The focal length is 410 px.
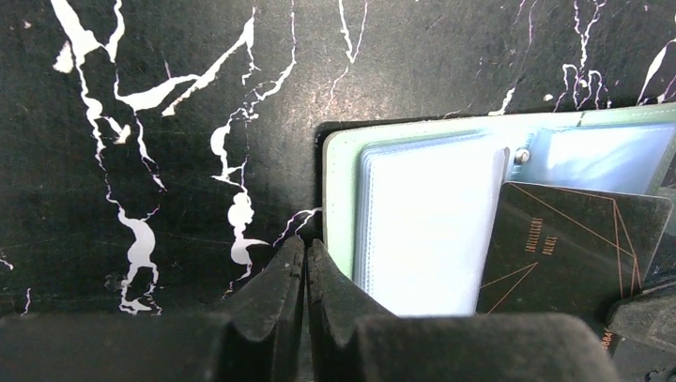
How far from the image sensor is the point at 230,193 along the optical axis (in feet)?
0.431

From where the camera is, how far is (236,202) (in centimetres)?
13.3

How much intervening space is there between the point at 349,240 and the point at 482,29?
3.31 inches

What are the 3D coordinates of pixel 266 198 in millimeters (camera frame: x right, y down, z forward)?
(-25, 3, 136)

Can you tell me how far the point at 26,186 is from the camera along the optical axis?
109 millimetres

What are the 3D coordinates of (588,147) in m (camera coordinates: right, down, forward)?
(0.098, -0.017, 0.165)

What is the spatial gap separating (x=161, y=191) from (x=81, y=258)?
3.5 centimetres

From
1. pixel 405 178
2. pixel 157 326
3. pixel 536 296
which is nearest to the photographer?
pixel 157 326

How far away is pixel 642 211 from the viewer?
149 mm

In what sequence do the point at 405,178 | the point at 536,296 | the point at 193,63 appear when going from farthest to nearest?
1. the point at 536,296
2. the point at 405,178
3. the point at 193,63

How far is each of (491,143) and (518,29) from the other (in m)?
0.038

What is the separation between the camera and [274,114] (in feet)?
0.409

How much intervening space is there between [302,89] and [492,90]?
6.9 cm

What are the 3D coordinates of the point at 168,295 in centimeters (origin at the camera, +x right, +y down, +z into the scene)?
(-6.1, 3.7, 14.0)

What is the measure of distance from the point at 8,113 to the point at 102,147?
24 millimetres

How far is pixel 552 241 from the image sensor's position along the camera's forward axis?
160 mm

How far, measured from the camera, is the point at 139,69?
107 mm

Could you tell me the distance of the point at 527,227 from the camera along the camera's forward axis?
0.160 meters

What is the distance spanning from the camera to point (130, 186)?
0.392 feet

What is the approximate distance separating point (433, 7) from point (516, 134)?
2.31 inches

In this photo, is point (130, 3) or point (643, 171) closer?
point (130, 3)

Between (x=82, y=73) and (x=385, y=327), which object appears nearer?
(x=385, y=327)

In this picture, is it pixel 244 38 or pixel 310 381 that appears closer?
pixel 244 38
